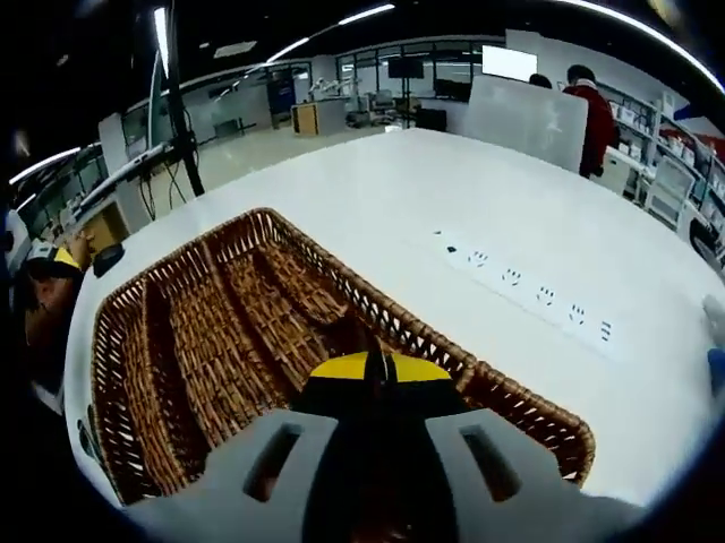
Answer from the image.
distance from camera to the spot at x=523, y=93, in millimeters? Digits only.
580
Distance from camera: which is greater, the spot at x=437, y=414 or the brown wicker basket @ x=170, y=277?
brown wicker basket @ x=170, y=277
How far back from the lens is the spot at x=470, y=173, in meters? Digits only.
0.456
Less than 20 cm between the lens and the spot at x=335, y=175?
Nope
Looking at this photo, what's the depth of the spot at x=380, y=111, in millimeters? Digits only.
4275
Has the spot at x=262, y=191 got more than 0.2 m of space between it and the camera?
Yep
